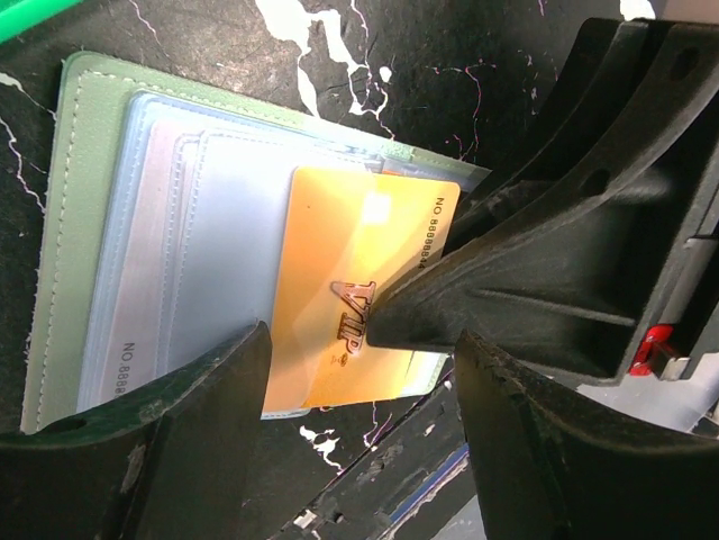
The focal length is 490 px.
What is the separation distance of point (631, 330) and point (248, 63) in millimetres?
130

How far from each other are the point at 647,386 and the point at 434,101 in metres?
0.406

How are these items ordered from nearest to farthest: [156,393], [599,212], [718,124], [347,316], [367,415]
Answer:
[156,393] → [718,124] → [599,212] → [347,316] → [367,415]

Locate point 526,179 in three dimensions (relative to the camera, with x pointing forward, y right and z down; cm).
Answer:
(15.6, 5.4, -2.9)

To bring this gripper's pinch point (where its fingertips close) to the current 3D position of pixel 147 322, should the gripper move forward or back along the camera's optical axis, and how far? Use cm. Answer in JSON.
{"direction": "back", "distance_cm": 2.1}

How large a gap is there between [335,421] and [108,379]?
98 mm

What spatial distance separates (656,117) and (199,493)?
13.2 cm

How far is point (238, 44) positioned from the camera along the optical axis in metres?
0.120

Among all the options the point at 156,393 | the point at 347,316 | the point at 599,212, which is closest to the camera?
the point at 156,393

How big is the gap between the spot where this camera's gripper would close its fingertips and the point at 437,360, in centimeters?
6.2

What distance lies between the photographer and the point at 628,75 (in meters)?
0.144

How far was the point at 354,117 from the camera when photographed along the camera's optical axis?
147mm

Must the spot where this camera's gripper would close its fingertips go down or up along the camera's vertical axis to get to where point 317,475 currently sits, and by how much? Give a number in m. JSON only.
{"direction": "down", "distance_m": 0.071}

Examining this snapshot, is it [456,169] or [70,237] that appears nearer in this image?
[70,237]

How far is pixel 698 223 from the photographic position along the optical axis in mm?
124

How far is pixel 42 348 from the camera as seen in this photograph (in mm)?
123

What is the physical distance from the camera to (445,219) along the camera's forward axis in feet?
0.527

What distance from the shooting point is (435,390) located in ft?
0.794

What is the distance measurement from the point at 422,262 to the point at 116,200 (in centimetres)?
9.3

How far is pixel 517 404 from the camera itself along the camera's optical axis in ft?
0.283

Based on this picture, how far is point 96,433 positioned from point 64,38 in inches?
3.23

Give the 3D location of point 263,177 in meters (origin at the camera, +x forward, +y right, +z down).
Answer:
(0.129, -0.025, -0.025)

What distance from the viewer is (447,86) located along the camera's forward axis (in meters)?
0.162

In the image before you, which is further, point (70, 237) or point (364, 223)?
point (364, 223)

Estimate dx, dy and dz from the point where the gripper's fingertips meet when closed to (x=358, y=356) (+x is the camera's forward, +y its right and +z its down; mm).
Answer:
(20, 1, 11)

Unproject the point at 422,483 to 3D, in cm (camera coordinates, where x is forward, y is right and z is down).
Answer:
(27.4, 3.6, 12.1)

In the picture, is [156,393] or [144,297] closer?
[156,393]
